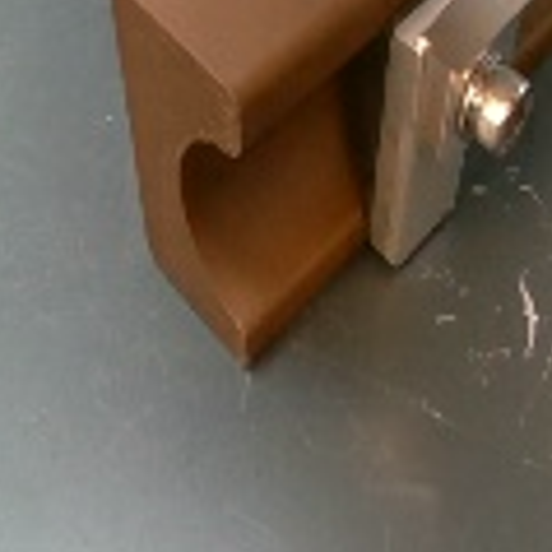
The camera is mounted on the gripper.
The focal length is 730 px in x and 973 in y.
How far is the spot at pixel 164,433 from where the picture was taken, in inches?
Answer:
About 4.9 in.
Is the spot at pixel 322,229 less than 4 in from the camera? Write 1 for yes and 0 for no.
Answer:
0
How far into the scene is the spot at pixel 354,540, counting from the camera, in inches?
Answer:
It's about 4.5 in away.
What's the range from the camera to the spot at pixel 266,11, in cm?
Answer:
Estimated at 10.2 cm.
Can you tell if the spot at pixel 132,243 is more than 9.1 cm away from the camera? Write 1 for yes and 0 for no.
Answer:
1
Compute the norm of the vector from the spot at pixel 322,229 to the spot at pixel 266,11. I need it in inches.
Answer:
Somewhere around 1.6 in.
